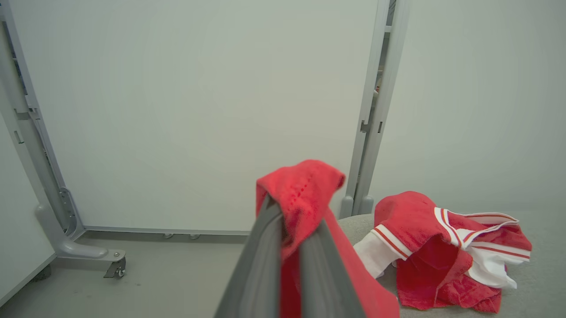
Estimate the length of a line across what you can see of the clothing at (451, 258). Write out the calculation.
True size ≈ 20.5 cm
Endpoints: (364, 237), (506, 272)
Size in the image = √((506 − 364)² + (272 − 237)²) = 146 px
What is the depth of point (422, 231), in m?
0.251
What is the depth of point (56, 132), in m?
0.650
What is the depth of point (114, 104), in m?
0.626
